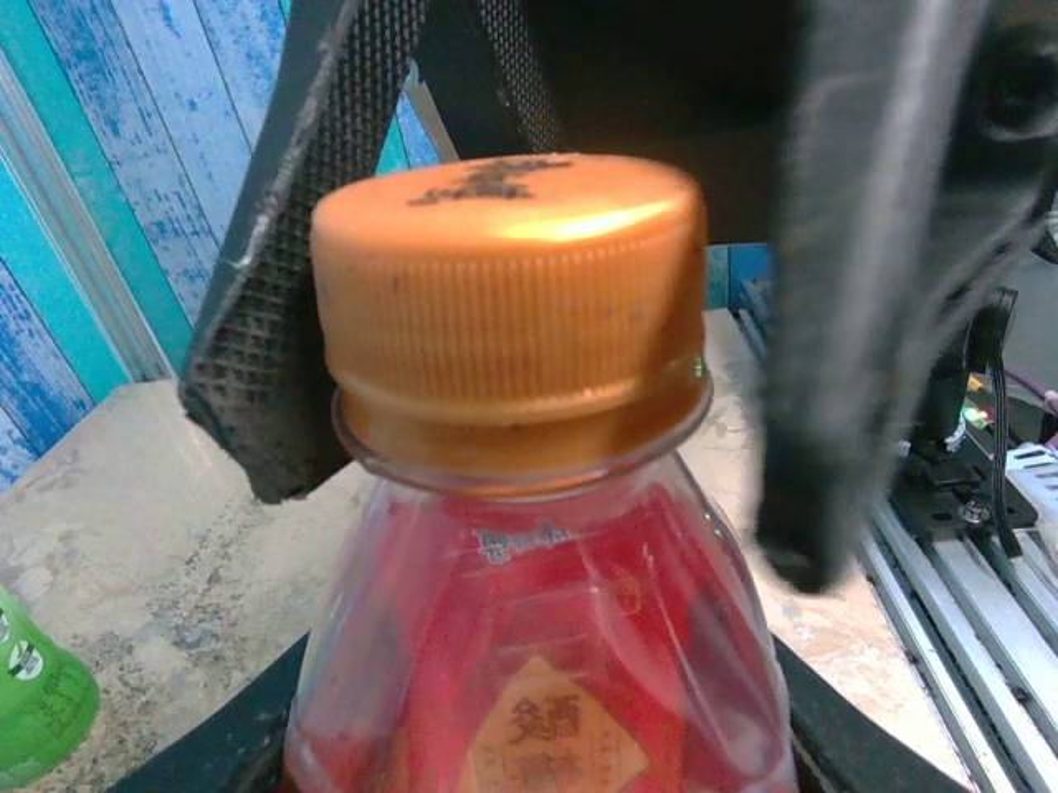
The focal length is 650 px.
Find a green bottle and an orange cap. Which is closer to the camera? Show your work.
Green bottle: pixel (33, 696), depth ≈ 33.2 cm
Orange cap: pixel (505, 304), depth ≈ 3.8 cm
Comparison: 3.8 < 33.2
Closer to the camera: orange cap
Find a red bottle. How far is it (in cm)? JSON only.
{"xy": [546, 646], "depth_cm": 5.0}
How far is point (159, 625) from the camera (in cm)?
42.5
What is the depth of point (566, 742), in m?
0.051
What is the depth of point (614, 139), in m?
0.108
